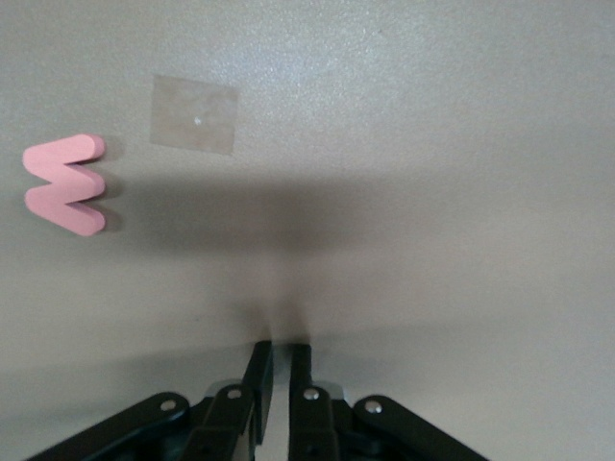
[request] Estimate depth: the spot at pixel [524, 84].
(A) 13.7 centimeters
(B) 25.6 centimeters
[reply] A
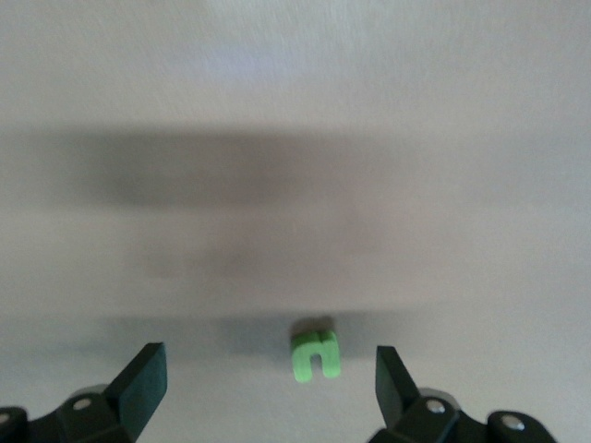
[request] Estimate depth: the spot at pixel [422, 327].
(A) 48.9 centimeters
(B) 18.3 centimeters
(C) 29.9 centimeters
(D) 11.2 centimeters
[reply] B
